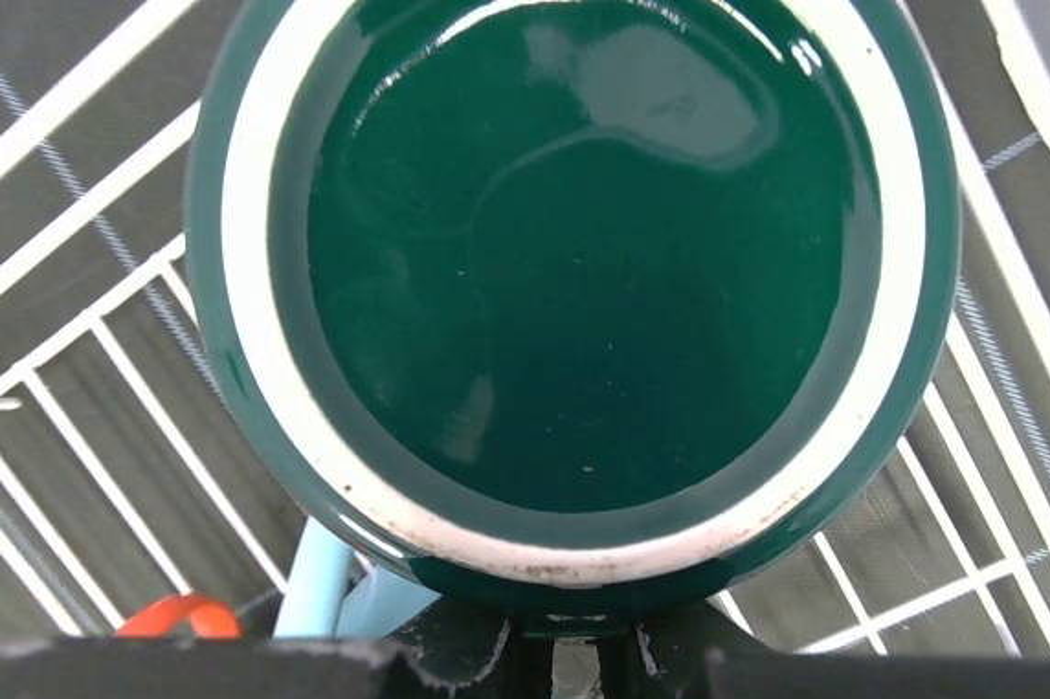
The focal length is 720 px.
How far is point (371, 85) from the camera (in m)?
0.083
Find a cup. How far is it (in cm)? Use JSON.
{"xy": [573, 285], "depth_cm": 8.8}
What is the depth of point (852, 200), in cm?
8.2
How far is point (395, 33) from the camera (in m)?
0.081
